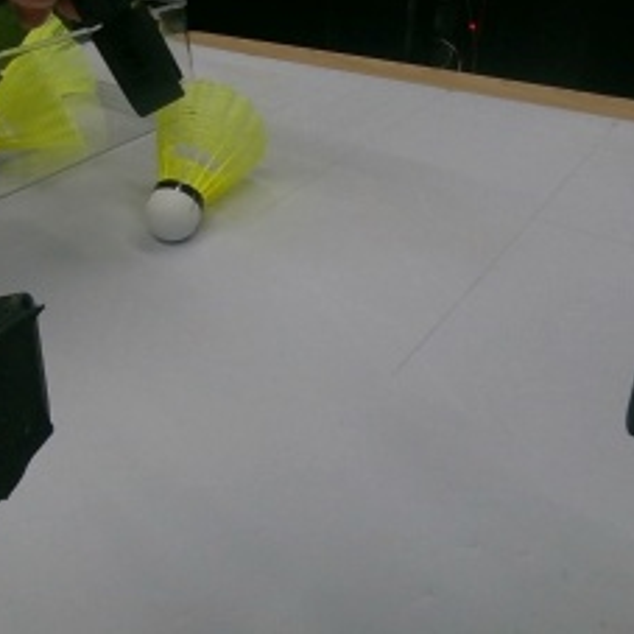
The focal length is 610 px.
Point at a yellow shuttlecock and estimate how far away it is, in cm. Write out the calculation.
Location: (210, 135)
Edges: (156, 126), (226, 191)
Size in pixels = sqrt((226 - 156)**2 + (191 - 126)**2) = 96 px
True size ~ 4.9 cm
Distance from the camera = focal length * true size / size in pixels = 610 * 4.9 / 96 = 31.1 cm
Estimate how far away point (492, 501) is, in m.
0.178
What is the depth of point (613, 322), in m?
0.236
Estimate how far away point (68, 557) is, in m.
0.172
